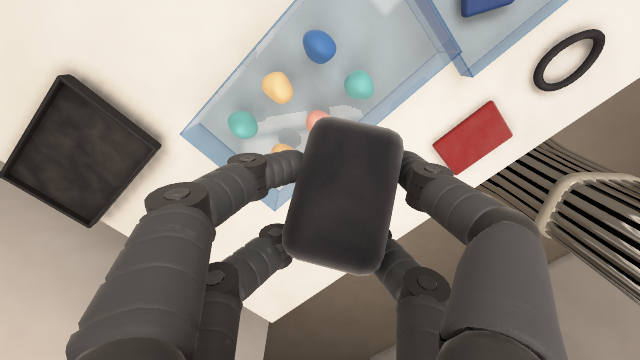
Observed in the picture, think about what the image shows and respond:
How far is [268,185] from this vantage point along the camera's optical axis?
0.358 feet

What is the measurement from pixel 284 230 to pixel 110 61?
605mm

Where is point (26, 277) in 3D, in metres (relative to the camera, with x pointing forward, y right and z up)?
(0.846, -0.973, -0.323)

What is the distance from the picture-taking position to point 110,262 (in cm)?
106.1

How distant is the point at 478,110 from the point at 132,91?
2.384 feet

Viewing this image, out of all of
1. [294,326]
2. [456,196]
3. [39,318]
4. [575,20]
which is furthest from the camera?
[294,326]

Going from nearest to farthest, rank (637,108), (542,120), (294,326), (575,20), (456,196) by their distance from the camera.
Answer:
(456,196) → (575,20) → (542,120) → (637,108) → (294,326)

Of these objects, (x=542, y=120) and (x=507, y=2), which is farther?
(x=542, y=120)

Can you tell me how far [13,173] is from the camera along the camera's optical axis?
22.25 inches

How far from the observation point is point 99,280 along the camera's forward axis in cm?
99.3

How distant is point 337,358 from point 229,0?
2785mm

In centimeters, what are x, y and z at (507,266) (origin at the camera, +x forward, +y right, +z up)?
(5.6, 4.1, -1.9)

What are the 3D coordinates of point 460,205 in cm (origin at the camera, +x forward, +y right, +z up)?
(8.5, 4.7, -0.8)

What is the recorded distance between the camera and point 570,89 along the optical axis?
546mm

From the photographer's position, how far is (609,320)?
1.512 m

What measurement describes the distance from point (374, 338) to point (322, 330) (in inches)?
18.93

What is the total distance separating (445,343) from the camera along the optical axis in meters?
0.048

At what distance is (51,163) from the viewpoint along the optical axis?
1.828 ft

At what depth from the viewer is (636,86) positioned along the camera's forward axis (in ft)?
4.371

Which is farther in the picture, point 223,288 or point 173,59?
point 173,59

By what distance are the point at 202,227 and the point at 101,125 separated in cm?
62.8
